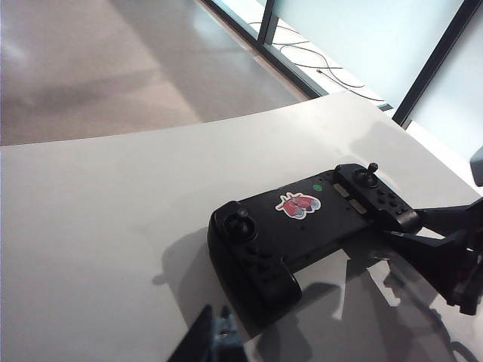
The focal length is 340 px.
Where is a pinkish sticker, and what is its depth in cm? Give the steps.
Position in the image: (297, 205)
Edge pixels: (281, 201), (315, 210)
Size in the image = sqrt((315 - 281)**2 + (210 - 201)**2) = 35 px
Actual size ~ 3.5 cm
Depth = focal length * actual size / size in the image = 340 * 3.5 / 35 = 34.0 cm
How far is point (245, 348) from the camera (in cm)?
26.7
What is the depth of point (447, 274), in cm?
29.9
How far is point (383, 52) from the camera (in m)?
1.543
